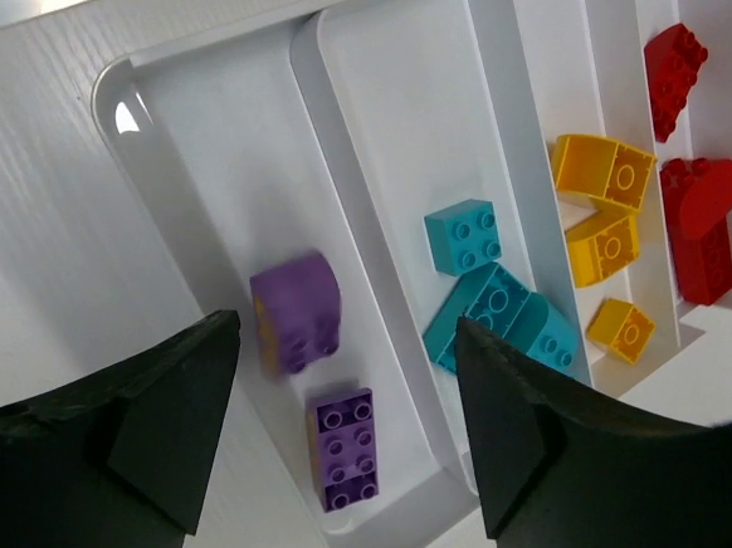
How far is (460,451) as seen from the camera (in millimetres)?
304

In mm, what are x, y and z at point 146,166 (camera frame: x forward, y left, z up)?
(206, 92, 45)

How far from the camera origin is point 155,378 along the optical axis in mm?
93

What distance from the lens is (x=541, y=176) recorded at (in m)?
0.269

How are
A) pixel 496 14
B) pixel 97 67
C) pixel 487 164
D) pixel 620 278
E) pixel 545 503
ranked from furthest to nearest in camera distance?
pixel 620 278 → pixel 487 164 → pixel 496 14 → pixel 97 67 → pixel 545 503

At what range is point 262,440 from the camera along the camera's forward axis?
0.256 metres

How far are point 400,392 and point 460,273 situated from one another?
78 millimetres

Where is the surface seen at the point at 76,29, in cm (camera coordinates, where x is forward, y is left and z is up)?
(18.9, 11.3, 9.5)

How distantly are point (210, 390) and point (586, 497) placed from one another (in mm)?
93

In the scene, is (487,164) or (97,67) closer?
(97,67)

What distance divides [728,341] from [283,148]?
41.2cm

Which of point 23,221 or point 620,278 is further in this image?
point 620,278

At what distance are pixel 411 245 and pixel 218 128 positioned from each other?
114 mm

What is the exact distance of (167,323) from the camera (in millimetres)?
225

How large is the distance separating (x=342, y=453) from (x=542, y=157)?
0.187 m

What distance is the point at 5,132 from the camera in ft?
0.613

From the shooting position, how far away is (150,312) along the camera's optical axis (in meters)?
0.221

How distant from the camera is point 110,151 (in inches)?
7.85

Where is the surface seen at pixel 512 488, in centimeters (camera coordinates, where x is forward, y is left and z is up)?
(9.2, -2.7, -4.0)

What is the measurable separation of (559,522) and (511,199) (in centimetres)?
23.7

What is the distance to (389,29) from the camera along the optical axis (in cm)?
23.8

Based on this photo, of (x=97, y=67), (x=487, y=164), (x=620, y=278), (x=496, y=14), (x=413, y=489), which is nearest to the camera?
(x=97, y=67)
